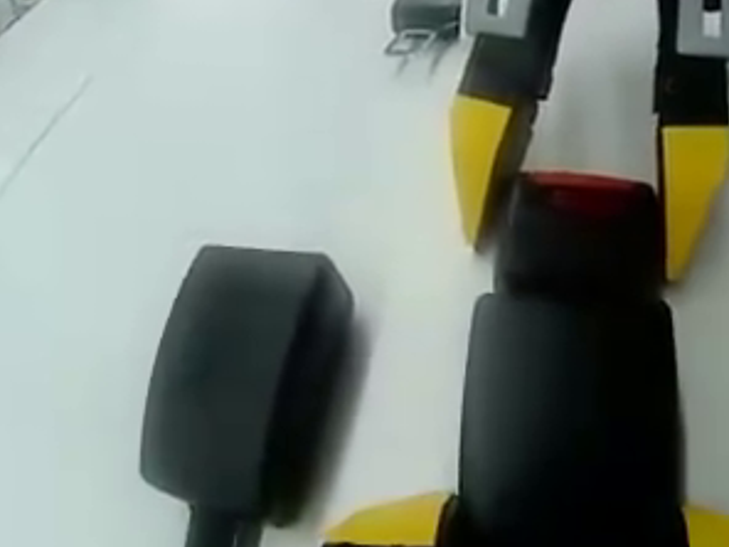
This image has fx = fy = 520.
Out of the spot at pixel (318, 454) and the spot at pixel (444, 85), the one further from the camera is the spot at pixel (444, 85).
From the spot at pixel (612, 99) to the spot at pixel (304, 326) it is 0.174 meters.
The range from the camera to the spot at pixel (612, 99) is 0.212 meters.
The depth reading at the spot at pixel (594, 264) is 0.131 meters.
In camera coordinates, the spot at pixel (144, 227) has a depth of 0.219 meters.
